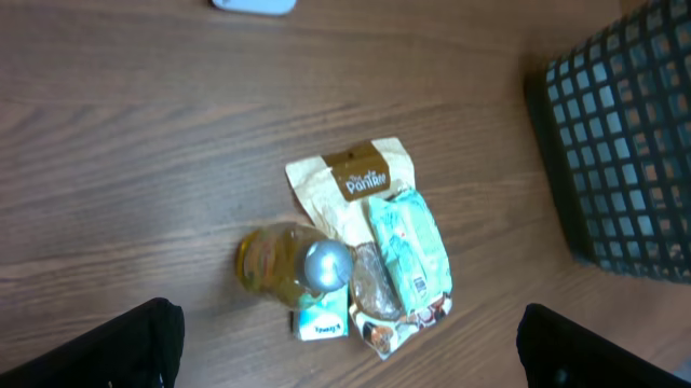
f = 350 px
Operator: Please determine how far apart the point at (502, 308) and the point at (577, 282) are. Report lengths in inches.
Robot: 7.4 in
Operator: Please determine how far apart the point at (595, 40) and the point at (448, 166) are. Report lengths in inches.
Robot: 10.4 in
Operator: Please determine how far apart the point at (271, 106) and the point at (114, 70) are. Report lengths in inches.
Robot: 5.6 in
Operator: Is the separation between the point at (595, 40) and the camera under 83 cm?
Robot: yes
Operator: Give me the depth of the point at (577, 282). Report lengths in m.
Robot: 0.579 m
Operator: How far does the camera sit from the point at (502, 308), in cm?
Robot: 49.1 cm
